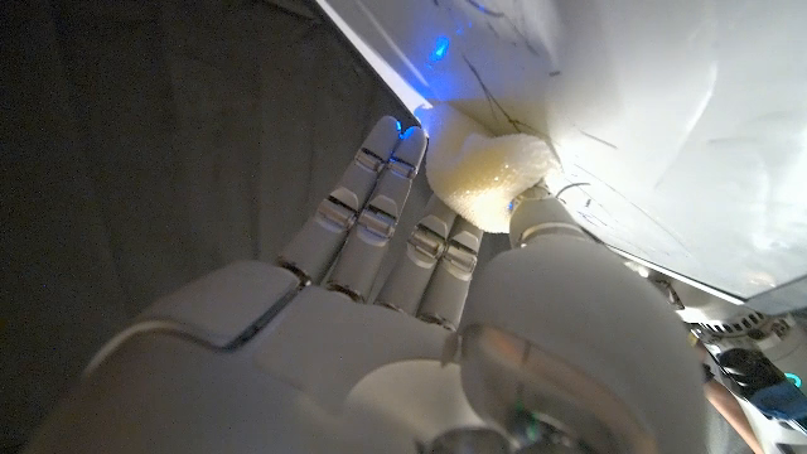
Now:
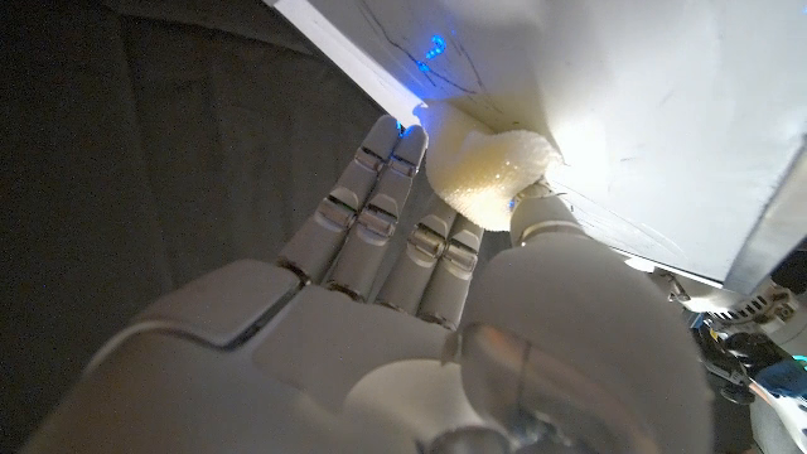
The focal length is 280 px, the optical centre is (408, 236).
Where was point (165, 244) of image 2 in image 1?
[102, 214]
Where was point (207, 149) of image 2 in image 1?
[156, 106]
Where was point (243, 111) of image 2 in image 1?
[202, 66]
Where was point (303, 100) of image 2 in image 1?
[275, 61]
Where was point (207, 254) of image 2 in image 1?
[155, 228]
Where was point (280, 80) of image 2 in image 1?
[248, 34]
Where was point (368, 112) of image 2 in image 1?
[349, 85]
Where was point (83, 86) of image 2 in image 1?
out of view
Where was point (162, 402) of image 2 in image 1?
on the gripper
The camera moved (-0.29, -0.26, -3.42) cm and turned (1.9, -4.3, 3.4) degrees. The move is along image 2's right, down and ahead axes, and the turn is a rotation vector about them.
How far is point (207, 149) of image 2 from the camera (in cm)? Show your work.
Same point in image 1: (156, 106)
Lens distortion: small, but non-square pixels can throw off triangulation
Depth ≈ 44.7 cm
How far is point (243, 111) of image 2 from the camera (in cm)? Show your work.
Same point in image 1: (202, 66)
Lens distortion: small, but non-square pixels can throw off triangulation
Depth ≈ 44.9 cm
